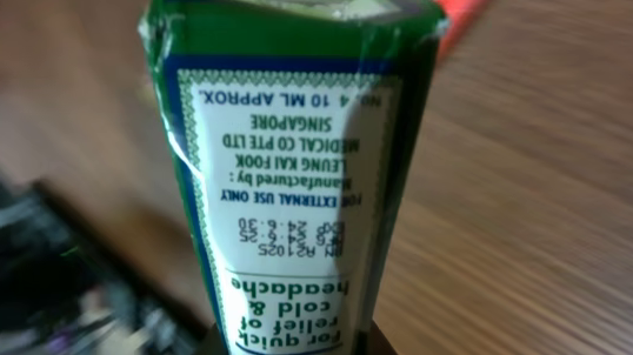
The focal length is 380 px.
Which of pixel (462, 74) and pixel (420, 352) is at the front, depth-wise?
Pixel (462, 74)
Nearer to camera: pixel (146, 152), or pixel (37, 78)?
Pixel (146, 152)
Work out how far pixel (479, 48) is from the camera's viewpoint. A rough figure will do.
0.17 meters
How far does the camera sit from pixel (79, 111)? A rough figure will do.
0.37 meters
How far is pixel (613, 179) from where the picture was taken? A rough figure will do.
0.16 meters
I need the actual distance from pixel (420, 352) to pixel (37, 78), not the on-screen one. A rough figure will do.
0.45 meters
